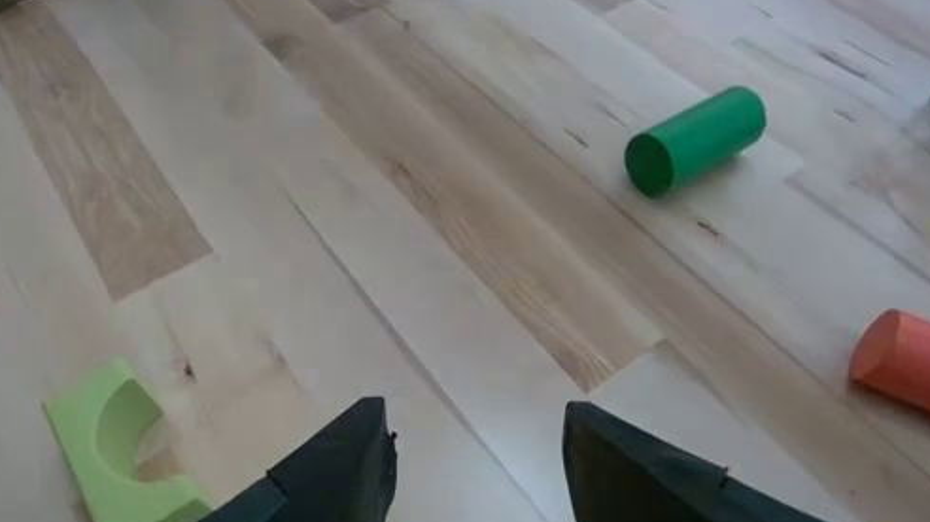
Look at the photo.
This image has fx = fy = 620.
L/R of the green cylinder near x=677, y=152 w.r.t. gripper ... right
fingers closest to the orange cylinder near x=925, y=364 or the green arch block near x=104, y=411 ... the green arch block
forward reach from the fingertips to the green cylinder near x=677, y=152 ... 17.8 cm
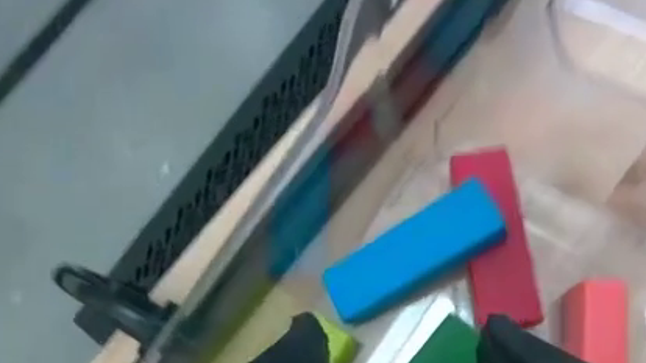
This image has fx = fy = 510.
L/R of the red block near x=593, y=303 w.r.t. gripper ... right
forward reach from the fingertips to the red block near x=593, y=303 ... 6.6 cm
